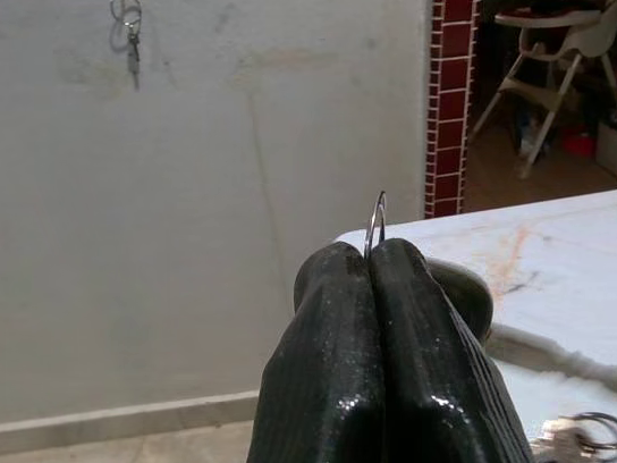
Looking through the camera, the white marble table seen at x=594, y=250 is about 36.8 centimeters away.
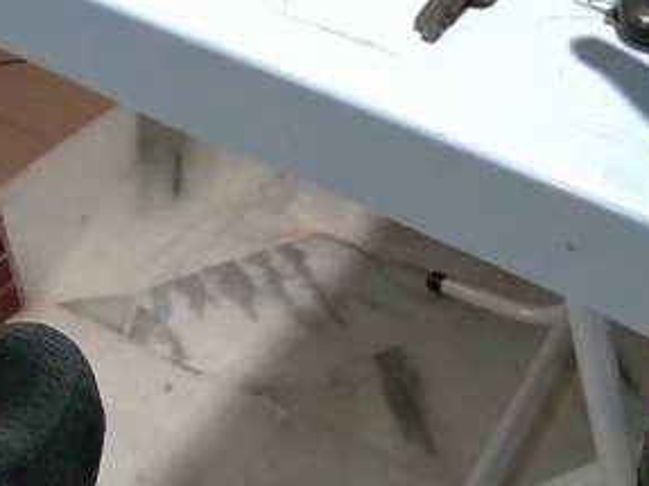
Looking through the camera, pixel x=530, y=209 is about 27.8 centimeters away.
